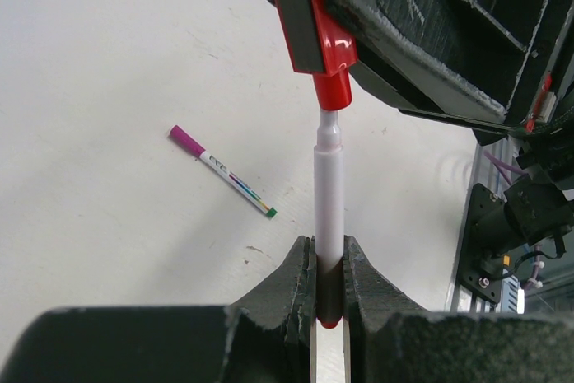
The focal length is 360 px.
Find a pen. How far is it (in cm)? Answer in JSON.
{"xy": [177, 135], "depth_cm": 36.7}
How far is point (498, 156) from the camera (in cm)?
67.6
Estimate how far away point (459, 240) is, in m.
0.510
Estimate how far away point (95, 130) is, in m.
0.337
